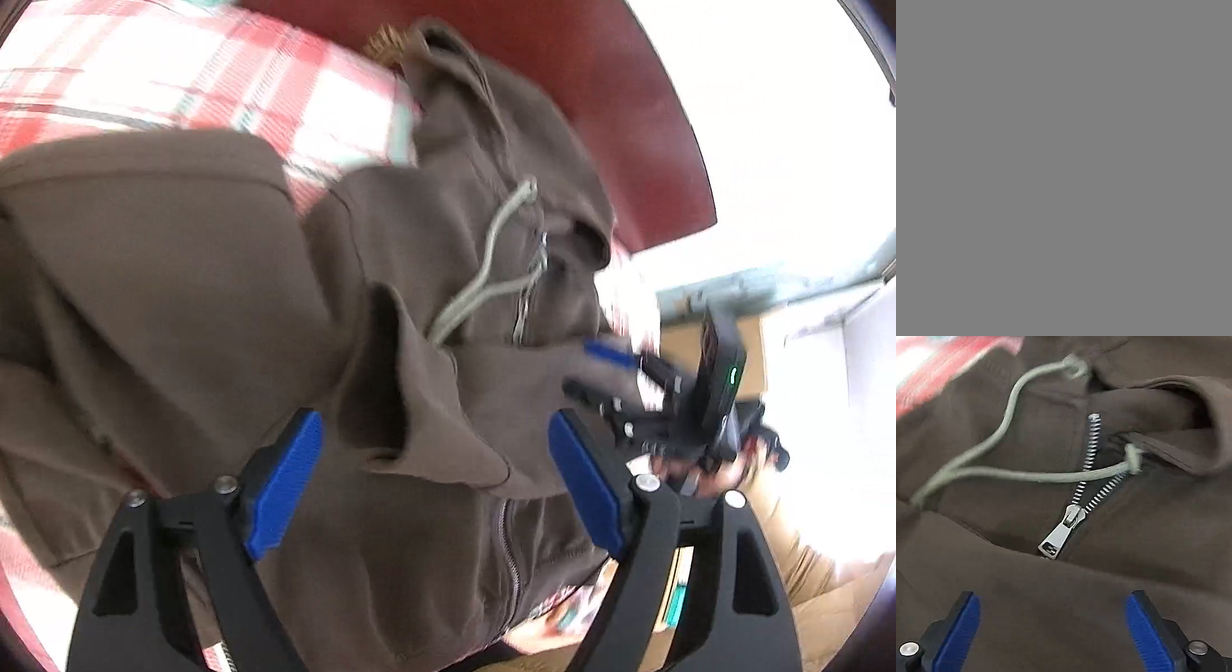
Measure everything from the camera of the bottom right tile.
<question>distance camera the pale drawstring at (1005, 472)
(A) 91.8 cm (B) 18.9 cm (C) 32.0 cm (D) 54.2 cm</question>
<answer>(B) 18.9 cm</answer>
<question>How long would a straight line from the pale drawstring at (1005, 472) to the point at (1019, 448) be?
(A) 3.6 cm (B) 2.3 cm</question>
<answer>(B) 2.3 cm</answer>
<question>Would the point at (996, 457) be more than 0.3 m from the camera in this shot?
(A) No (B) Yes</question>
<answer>(A) No</answer>
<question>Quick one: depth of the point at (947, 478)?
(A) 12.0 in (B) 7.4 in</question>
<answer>(B) 7.4 in</answer>
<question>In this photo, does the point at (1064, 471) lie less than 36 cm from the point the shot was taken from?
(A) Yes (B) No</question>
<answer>(A) Yes</answer>
